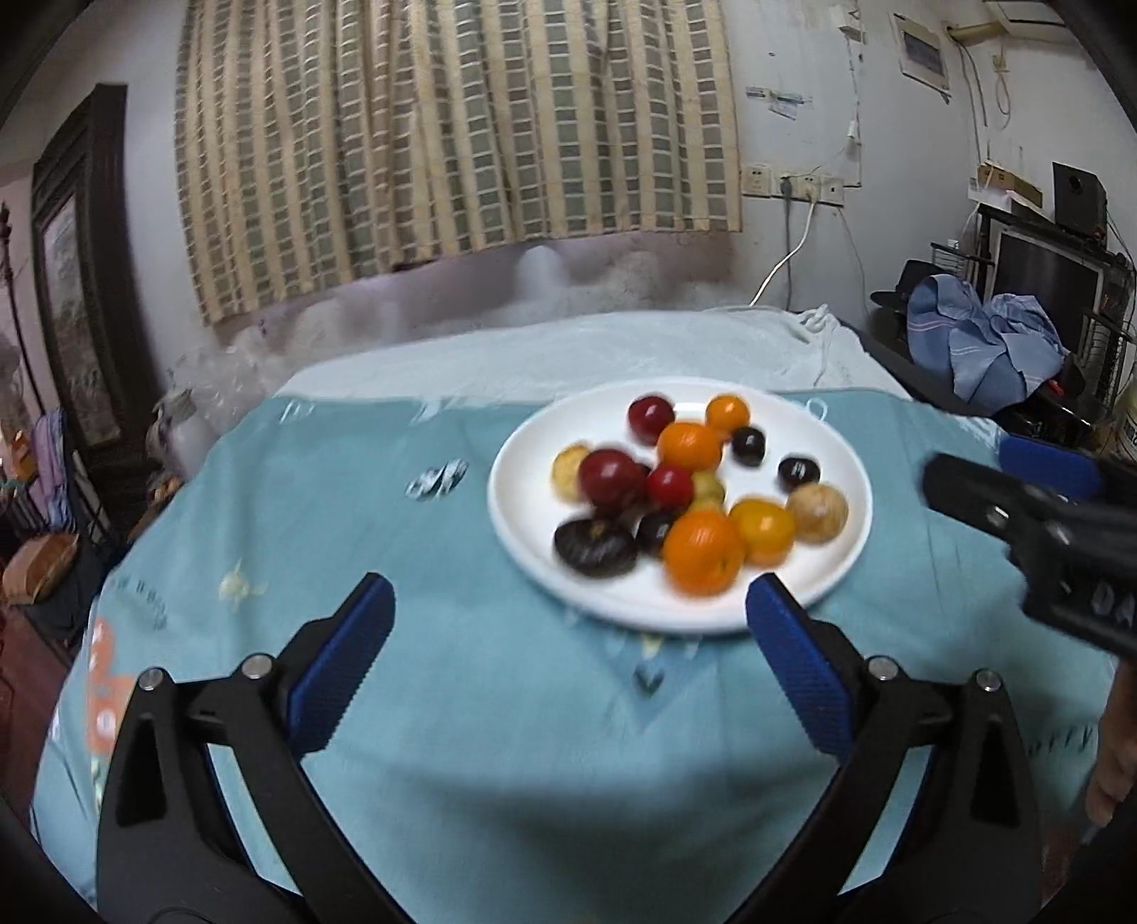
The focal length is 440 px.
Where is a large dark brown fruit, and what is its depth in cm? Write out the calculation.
Pixel: (610, 476)
Edge pixels: (593, 451), (628, 506)
Size in pixels = sqrt((628 - 593)^2 + (506 - 451)^2) = 65 px
Actual size: about 3.7 cm
Distance = focal length * actual size / size in pixels = 440 * 3.7 / 65 = 25.0 cm
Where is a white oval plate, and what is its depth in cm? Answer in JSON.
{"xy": [526, 511], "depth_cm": 28.1}
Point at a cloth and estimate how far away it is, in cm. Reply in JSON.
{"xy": [526, 762], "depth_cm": 15.8}
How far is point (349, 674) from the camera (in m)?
0.078
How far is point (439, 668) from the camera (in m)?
0.202
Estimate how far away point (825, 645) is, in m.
0.072
